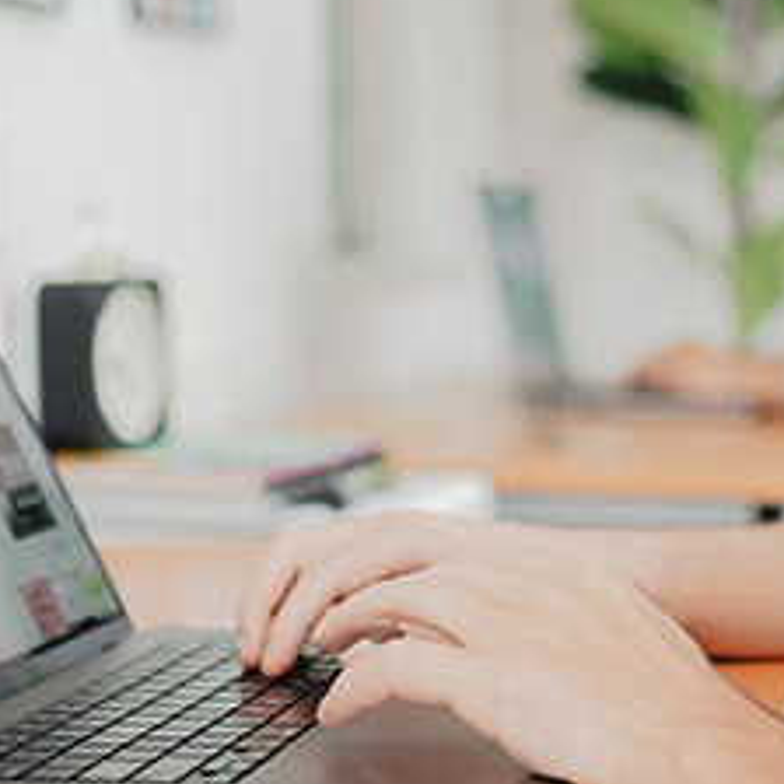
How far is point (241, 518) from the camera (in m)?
1.52
